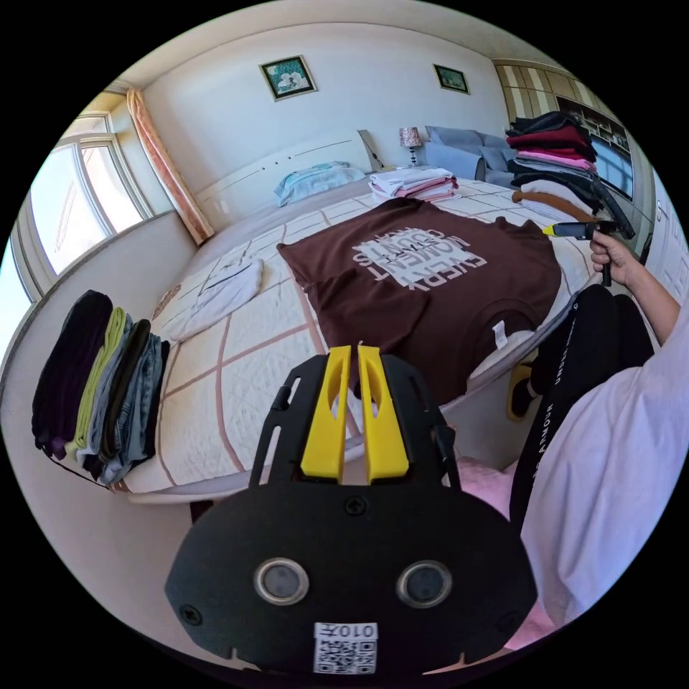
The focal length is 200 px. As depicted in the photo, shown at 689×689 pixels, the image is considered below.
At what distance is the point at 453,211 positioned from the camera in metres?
0.530

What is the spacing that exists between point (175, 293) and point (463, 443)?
5.162 feet

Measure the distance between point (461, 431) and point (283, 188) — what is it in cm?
248.9

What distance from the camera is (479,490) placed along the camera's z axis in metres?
0.306

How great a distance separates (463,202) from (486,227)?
323 millimetres

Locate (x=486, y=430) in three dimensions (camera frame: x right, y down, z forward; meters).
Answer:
(0.585, 0.328, 0.681)

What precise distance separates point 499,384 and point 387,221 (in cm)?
83.7

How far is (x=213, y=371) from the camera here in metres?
0.341

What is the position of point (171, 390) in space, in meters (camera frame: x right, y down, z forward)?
(-0.399, 0.088, 0.352)

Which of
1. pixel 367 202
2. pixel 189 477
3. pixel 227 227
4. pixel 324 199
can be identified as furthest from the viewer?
pixel 227 227

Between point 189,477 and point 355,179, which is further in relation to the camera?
point 355,179

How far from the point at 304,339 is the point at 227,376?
16.0 cm

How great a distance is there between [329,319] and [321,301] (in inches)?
1.82

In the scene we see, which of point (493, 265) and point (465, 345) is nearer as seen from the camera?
point (465, 345)

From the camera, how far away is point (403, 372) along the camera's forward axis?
100 mm

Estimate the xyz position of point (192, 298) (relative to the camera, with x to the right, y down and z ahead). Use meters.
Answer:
(-0.620, -0.212, 0.657)

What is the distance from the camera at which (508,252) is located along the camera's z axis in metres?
0.327

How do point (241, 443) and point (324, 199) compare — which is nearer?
point (241, 443)

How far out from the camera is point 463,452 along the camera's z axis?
0.668m

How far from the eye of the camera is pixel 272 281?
50.2 cm

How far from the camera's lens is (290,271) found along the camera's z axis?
0.505m

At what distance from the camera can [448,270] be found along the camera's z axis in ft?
1.091

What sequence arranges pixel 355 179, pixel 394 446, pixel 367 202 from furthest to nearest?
pixel 355 179
pixel 367 202
pixel 394 446
